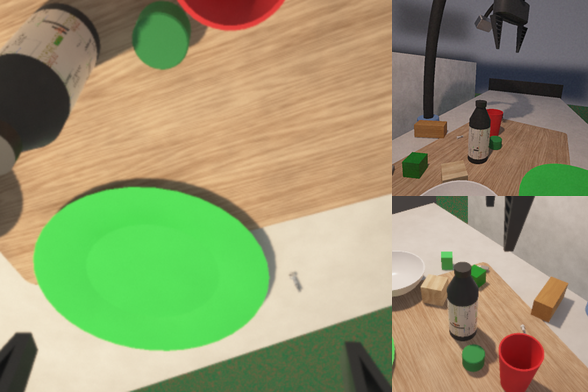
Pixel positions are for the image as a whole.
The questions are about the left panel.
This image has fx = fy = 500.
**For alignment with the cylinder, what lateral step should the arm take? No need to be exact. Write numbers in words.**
four centimetres left

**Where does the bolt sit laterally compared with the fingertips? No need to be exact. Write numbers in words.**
nine centimetres right

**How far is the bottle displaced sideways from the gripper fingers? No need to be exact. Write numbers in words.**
eleven centimetres left

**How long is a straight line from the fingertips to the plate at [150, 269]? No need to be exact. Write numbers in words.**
forty-two centimetres

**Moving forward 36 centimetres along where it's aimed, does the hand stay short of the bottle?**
no

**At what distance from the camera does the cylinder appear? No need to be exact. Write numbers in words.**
thirty-six centimetres

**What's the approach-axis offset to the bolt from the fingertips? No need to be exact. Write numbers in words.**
thirty centimetres

